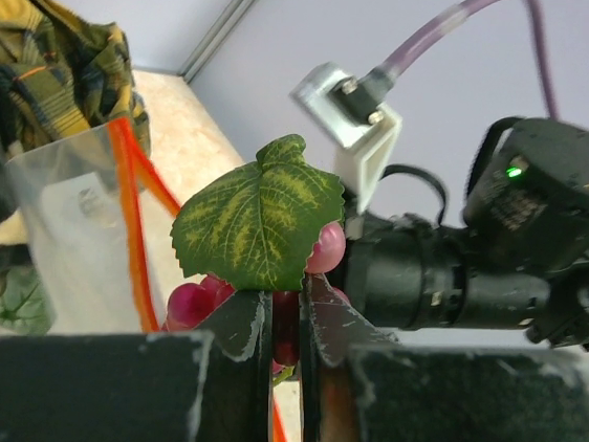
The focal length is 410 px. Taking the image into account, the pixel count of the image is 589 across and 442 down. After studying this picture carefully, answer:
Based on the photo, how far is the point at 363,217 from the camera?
18.1 cm

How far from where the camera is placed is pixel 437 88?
70.6cm

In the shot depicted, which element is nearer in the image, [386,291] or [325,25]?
[386,291]

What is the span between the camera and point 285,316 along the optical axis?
0.308 feet

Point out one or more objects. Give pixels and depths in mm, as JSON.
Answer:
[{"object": "green leaf", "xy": [257, 218], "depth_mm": 107}]

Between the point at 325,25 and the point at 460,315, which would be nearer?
the point at 460,315

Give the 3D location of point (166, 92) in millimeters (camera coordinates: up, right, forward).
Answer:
(253, -253, 792)

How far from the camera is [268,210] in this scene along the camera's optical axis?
0.351ft

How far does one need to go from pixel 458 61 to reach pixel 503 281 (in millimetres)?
583

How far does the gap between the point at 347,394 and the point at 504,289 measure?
0.208m

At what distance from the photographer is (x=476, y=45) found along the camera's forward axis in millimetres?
666

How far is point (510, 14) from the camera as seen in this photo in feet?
2.093

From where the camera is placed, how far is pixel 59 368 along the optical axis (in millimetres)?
32

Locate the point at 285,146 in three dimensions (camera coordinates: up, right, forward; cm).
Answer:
(2.2, -0.3, 11.9)

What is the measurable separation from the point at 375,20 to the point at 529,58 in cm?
26.5

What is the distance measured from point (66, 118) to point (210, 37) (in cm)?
62.8

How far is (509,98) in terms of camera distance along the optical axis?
66.0 centimetres

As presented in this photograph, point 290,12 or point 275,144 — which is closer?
point 275,144
